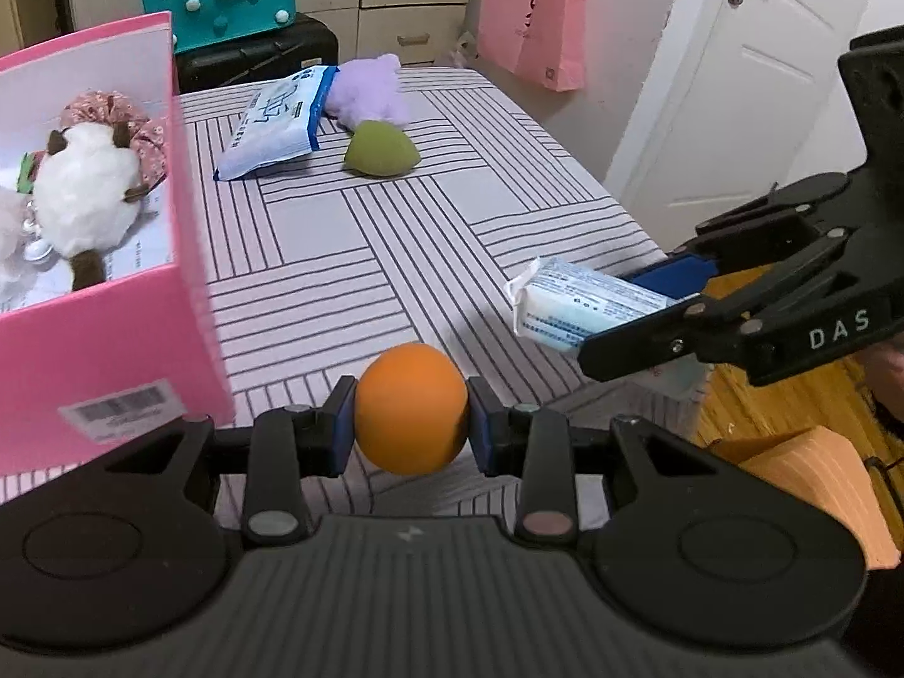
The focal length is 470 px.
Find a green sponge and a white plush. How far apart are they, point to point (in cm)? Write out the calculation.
Green sponge: pixel (381, 149), depth ~ 31.6 cm
White plush: pixel (83, 199), depth ~ 21.4 cm
Offset in the image plane ~ 16.9 cm
Depth offset = 31.6 - 21.4 = 10.2 cm
Straight-line distance = sqrt(offset in the image plane**2 + depth offset**2) = sqrt(16.9**2 + 10.2**2) = 19.7 cm
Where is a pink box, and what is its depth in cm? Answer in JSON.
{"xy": [89, 369], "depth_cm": 12.9}
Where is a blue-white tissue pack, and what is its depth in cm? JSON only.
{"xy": [278, 124], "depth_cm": 31.0}
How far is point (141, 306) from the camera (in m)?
0.123
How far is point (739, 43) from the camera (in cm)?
73.2
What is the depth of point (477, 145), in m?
0.381
